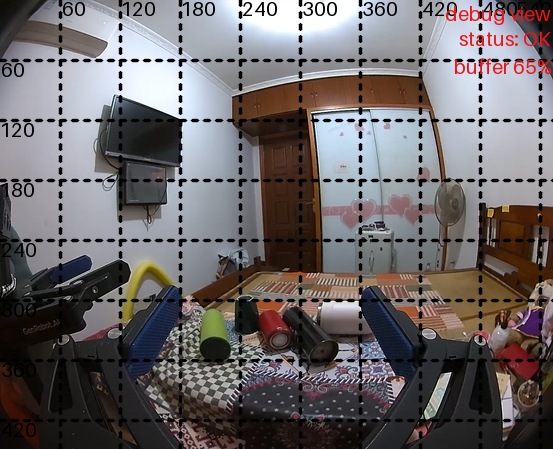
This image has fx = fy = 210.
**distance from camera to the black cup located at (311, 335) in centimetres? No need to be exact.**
38 cm

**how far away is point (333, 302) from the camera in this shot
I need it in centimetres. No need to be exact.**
48 cm

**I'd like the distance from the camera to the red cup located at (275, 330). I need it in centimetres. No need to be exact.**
42 cm

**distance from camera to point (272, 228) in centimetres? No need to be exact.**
322 cm

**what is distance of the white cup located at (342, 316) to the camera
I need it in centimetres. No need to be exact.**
44 cm

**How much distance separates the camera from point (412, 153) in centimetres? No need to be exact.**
189 cm

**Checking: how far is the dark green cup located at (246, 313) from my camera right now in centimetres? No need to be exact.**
52 cm

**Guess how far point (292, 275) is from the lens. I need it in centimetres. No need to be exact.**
159 cm

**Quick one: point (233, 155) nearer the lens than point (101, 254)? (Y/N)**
N

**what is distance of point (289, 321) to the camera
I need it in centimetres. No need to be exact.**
47 cm

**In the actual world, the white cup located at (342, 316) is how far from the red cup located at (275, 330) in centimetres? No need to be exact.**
16 cm

